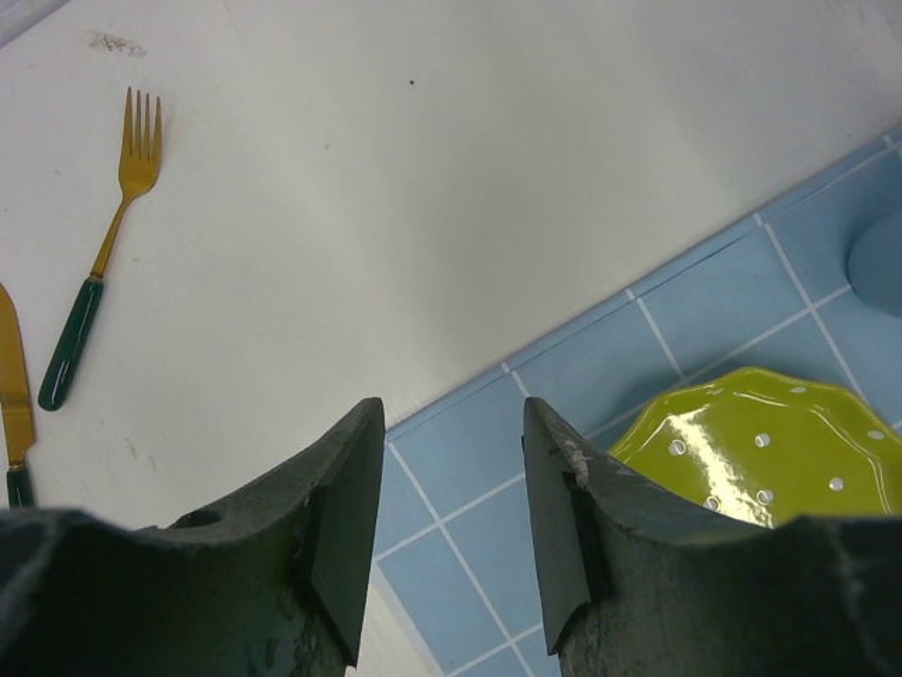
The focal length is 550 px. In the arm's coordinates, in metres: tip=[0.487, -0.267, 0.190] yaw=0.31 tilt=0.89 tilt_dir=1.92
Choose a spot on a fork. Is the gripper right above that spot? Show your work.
Fork: pixel (143, 151)
Going straight down, the gripper lands at: (469, 374)
Error right in the picture ~ -0.190 m
Error up in the picture ~ 0.130 m
Picture right, in the arm's axes = (cos(yaw), sin(yaw)) = (cos(0.31), sin(0.31)) = (0.952, 0.305)
Picture up, in the arm's axes = (-sin(yaw), cos(yaw)) = (-0.305, 0.952)
Move = error right * picture right + error up * picture up = -0.190 * (0.952, 0.305) + 0.130 * (-0.305, 0.952) = (-0.221, 0.066) m
New position = tip + move = (0.487, -0.267) + (-0.221, 0.066) = (0.266, -0.201) m
Distance to move = sqrt((-0.221)**2 + 0.066**2) = 0.231 m
Lined up (within 0.02 m)? 0.231 >= 0.02, so no
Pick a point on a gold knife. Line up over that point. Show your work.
Gold knife: pixel (14, 377)
Going straight down, the gripper lands at: (469, 374)
Error right in the picture ~ -0.271 m
Error up in the picture ~ -0.001 m
Picture right, in the arm's axes = (cos(yaw), sin(yaw)) = (cos(0.31), sin(0.31)) = (0.952, 0.305)
Picture up, in the arm's axes = (-sin(yaw), cos(yaw)) = (-0.305, 0.952)
Move = error right * picture right + error up * picture up = -0.271 * (0.952, 0.305) + (-0.001) * (-0.305, 0.952) = (-0.258, -0.084) m
New position = tip + move = (0.487, -0.267) + (-0.258, -0.084) = (0.229, -0.351) m
Distance to move = sqrt((-0.258)**2 + (-0.084)**2) = 0.271 m
Lined up before moving (within 0.02 m)? 0.271 >= 0.02, so no
